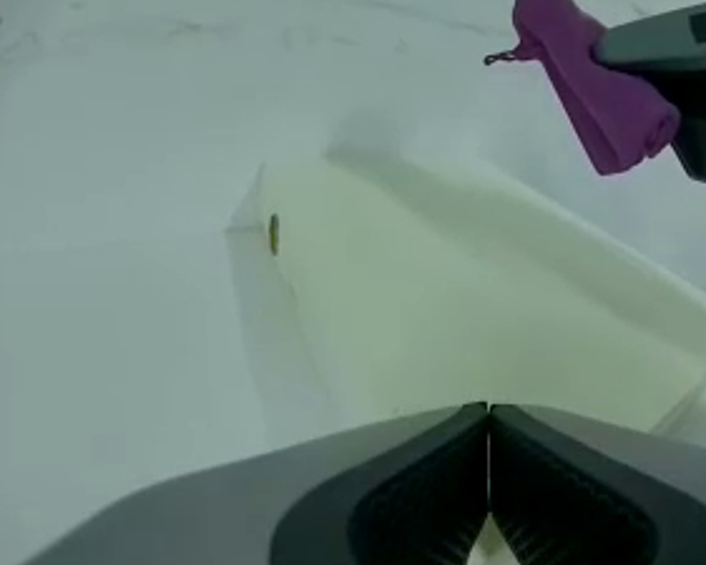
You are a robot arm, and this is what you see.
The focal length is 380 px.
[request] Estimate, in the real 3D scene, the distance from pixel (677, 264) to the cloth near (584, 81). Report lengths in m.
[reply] 1.188 meters
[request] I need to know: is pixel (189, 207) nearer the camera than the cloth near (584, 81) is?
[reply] no
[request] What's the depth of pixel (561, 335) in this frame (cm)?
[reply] 16.5 centimeters
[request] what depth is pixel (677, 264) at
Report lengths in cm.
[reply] 93.5 centimeters
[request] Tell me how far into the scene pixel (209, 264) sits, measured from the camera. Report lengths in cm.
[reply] 32.5 centimeters
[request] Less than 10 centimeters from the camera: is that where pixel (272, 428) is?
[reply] no
